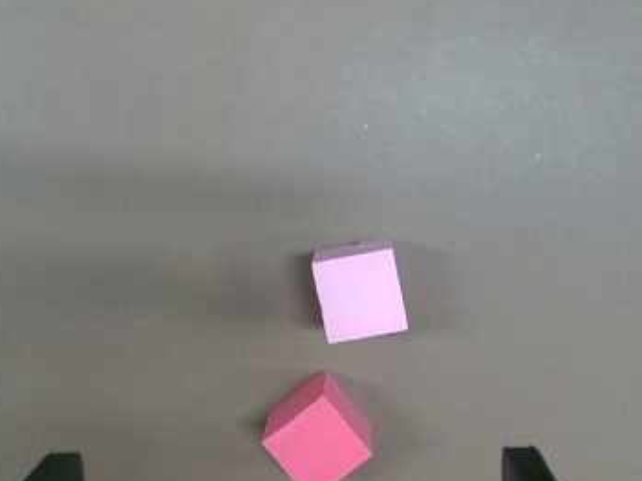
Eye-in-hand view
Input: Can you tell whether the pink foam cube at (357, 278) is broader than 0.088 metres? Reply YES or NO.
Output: NO
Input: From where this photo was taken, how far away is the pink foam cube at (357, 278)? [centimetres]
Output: 50.9 centimetres, roughly.
